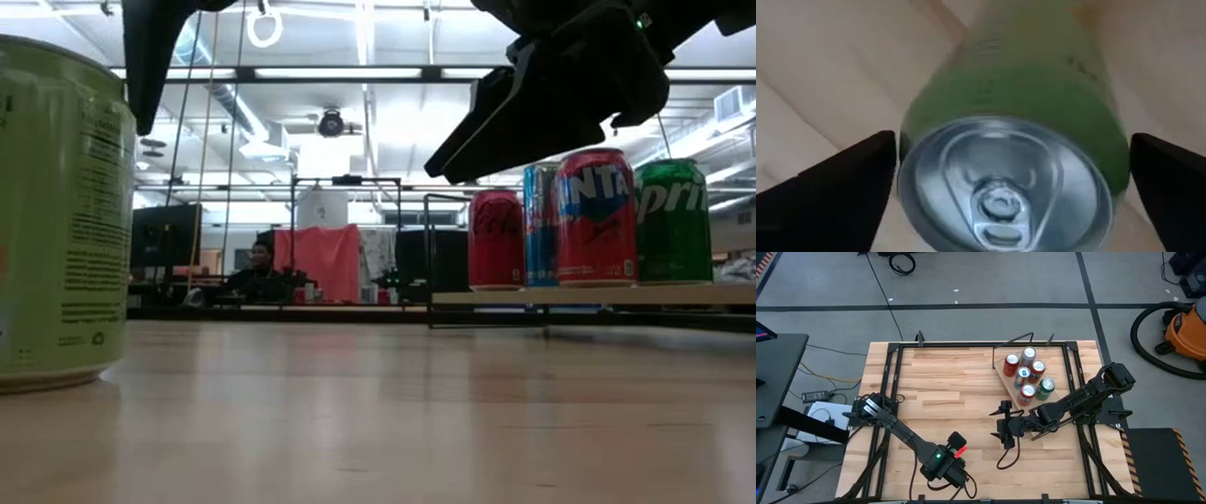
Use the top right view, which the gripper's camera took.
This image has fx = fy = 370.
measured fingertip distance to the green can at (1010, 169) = 1.9 cm
